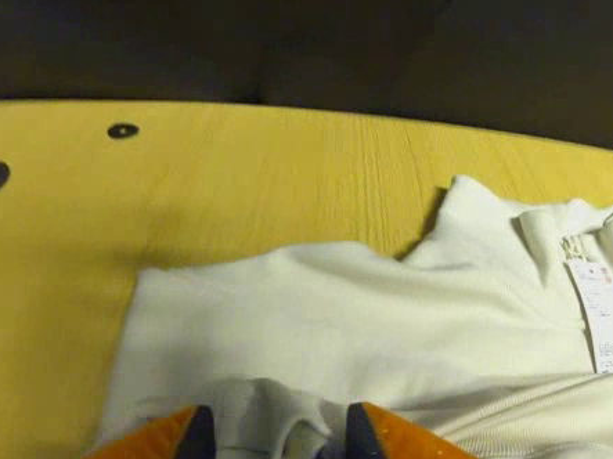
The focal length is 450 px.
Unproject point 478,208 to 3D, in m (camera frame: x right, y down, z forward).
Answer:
(0.105, -0.014, 0.257)

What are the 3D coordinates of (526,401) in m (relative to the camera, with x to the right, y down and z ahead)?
(0.094, 0.083, 0.158)

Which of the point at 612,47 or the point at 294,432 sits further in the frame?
the point at 612,47

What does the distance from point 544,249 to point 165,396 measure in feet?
0.71

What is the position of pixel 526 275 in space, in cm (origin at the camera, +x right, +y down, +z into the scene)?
(12.1, 2.9, 22.1)

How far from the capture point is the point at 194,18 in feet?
0.88

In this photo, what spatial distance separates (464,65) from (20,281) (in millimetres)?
338

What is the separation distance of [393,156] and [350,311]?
0.516ft

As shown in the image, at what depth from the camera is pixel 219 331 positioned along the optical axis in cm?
18.8

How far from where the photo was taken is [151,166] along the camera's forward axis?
0.30m

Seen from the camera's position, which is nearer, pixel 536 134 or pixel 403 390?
pixel 403 390

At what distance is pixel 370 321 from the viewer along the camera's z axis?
20.1 cm

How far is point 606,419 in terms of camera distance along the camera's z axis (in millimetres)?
148

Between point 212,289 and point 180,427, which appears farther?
point 212,289

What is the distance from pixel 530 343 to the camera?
19.6cm

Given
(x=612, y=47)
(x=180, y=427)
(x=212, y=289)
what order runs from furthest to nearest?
(x=612, y=47)
(x=212, y=289)
(x=180, y=427)

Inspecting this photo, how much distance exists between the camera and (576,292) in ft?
0.70

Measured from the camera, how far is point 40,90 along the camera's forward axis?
1.116 ft

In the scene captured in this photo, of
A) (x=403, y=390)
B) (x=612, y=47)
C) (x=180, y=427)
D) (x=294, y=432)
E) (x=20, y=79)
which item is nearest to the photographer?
(x=180, y=427)

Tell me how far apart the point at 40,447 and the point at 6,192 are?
0.720 ft

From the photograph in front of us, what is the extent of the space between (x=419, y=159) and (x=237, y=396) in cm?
23.0

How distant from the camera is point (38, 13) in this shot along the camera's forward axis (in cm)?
25.5

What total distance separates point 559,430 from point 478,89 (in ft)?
0.90
